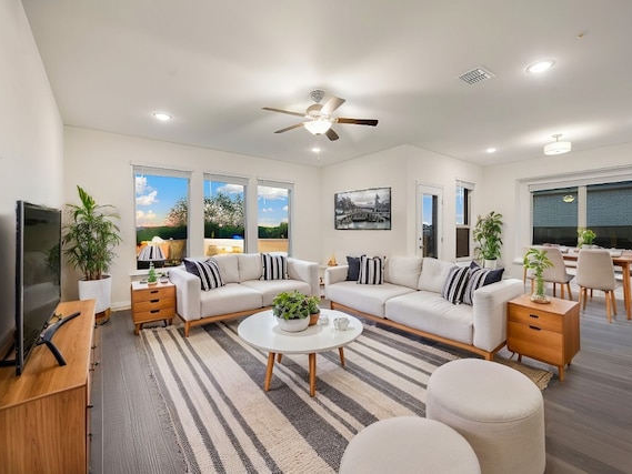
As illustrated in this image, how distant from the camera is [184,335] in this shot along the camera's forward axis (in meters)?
3.32

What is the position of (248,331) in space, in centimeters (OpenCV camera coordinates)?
(-55, 78, 240)

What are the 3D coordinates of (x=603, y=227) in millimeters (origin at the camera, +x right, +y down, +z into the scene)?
(5323, -184, 5175)

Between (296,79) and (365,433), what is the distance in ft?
9.09

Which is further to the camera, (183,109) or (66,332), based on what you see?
(183,109)

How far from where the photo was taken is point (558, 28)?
1976 millimetres

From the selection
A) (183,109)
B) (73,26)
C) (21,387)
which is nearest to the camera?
(21,387)

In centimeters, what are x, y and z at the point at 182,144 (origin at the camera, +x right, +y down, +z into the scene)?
(-214, -149, 476)

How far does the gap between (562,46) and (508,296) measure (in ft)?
6.83

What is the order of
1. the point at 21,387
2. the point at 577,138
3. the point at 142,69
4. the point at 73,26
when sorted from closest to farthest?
the point at 21,387 < the point at 73,26 < the point at 142,69 < the point at 577,138

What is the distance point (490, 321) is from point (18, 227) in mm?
3057

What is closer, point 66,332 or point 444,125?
point 66,332

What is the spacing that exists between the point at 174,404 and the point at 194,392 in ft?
0.52

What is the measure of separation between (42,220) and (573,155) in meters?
7.37

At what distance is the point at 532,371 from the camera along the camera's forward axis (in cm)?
242

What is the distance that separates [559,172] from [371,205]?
368 cm

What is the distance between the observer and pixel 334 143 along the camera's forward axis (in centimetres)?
476

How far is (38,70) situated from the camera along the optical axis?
7.82 feet

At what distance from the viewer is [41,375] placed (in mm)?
1317

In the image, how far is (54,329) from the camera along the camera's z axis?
1762 mm

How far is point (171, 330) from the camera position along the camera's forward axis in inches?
138

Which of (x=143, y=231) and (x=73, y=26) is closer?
(x=73, y=26)

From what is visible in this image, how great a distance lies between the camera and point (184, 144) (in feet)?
15.6
